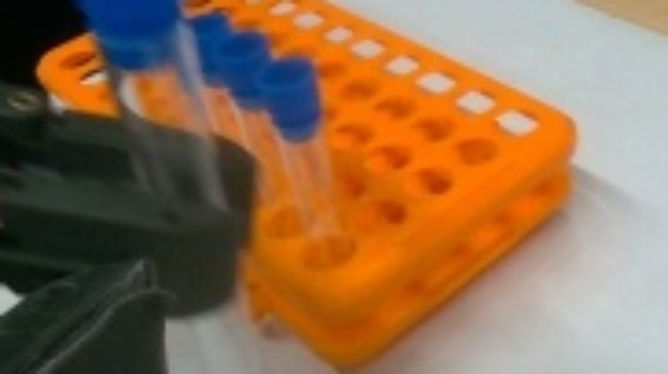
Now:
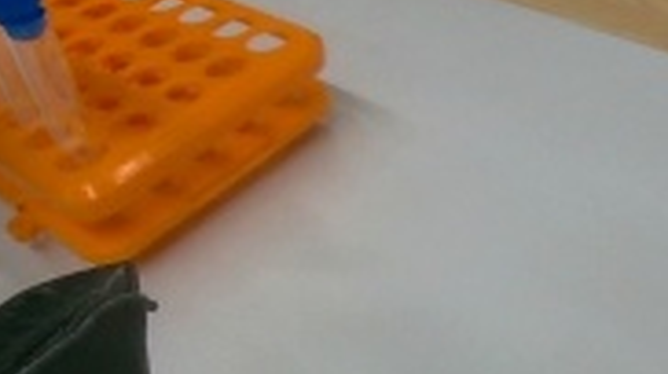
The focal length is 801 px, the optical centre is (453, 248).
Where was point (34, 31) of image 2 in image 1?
[309, 132]
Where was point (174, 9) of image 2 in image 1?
[409, 73]
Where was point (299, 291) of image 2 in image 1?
out of view
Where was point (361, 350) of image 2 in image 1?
out of view
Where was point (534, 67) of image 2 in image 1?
out of view
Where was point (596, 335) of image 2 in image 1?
out of view
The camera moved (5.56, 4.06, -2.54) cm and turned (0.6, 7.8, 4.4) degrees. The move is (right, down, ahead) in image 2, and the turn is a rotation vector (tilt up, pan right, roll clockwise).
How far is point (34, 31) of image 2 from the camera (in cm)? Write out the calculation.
In image 1: (309, 132)
Lens distortion: small
Without the rotation = (309, 132) rotated by (-0.6, -7.8, -4.4) degrees = (185, 153)
Parallax in x = 185 - 34 = 151 px
Pixels from centre = 185 - 453 = -268 px
Depth = (focal length * move right - pixels from centre * move ahead) / parallax = (801 * 5.56 - (-268) * (-2.54)) / 151 = (4453.56 - 680.72) / 151 = 3772.84 / 151 = 25.0 cm
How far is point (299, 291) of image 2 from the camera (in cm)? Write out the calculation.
In image 1: out of view, so can't triangulate
Depth: about 29.2 cm
